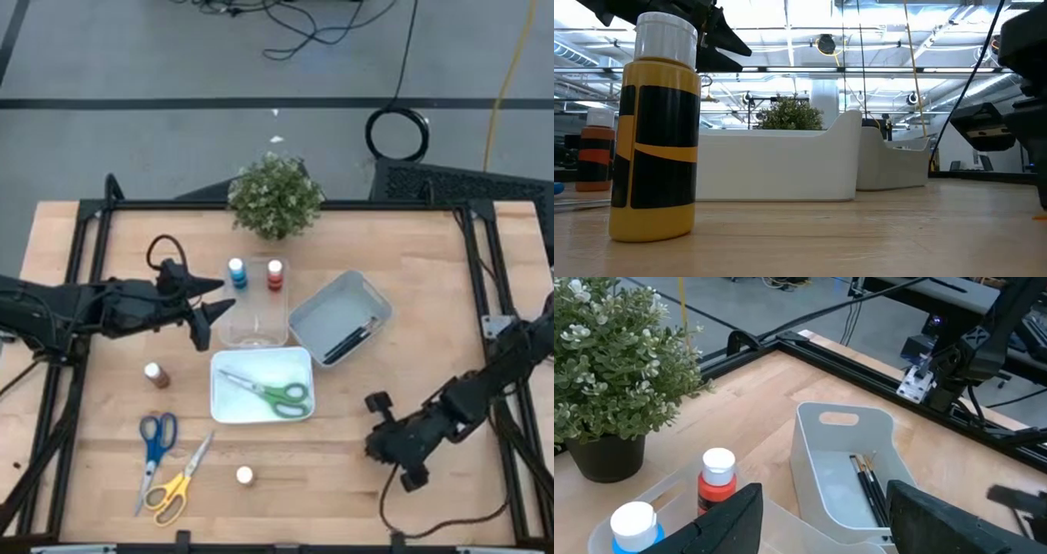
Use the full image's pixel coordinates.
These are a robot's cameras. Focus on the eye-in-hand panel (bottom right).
[INFO] hand lateral shift for the potted plant seen at (577, 348): Left: 16 cm.
